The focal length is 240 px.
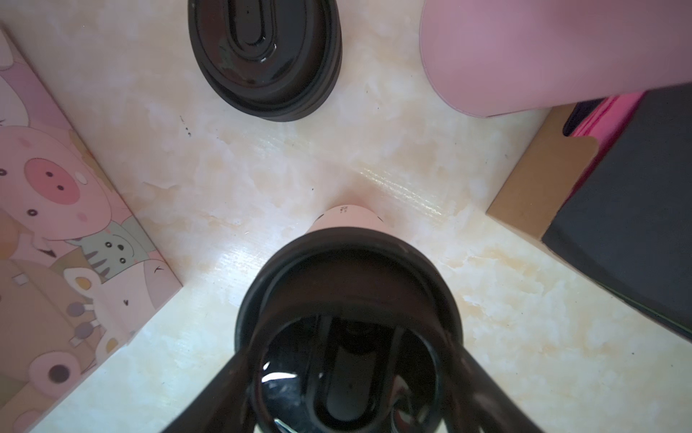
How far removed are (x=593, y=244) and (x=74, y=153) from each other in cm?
35.9

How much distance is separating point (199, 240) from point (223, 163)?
0.06 m

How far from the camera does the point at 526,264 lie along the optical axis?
208mm

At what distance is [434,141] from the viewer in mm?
185

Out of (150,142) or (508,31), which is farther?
(150,142)

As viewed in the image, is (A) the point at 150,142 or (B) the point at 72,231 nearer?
(B) the point at 72,231

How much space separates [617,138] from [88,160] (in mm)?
356

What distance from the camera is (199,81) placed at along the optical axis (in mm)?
173

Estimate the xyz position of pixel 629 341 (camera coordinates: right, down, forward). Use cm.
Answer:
(26.2, 12.0, 22.7)

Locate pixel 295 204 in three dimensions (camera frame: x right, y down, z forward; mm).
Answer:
(-44, -1, 193)

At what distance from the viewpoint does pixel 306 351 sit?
76mm

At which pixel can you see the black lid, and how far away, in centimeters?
(348, 285), 7.3 centimeters

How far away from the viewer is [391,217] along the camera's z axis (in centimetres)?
19.7

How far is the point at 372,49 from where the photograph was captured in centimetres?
17.0

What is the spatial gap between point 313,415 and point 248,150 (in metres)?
0.16

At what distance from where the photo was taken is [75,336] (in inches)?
5.03

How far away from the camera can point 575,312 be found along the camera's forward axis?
8.63 inches

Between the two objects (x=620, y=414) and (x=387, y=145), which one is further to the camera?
(x=620, y=414)
